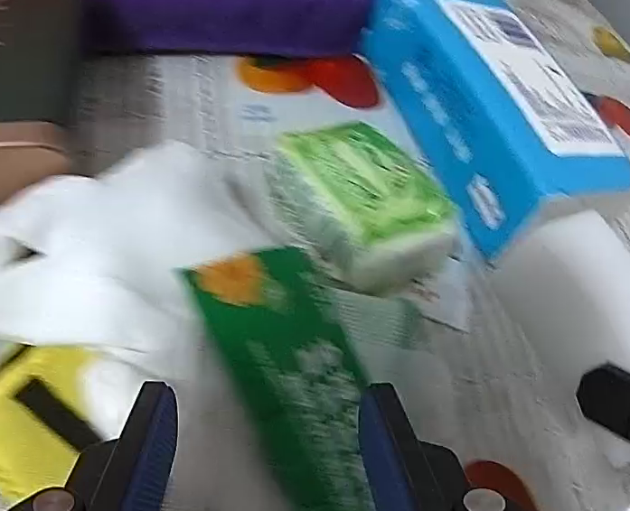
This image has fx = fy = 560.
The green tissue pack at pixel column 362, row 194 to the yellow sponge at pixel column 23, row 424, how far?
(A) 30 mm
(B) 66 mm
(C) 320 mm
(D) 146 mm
D
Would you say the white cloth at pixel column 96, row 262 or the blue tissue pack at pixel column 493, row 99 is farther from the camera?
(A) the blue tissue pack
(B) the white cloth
A
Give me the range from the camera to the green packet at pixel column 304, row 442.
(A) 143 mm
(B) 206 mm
A
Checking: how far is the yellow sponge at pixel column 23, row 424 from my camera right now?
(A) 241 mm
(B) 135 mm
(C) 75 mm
B
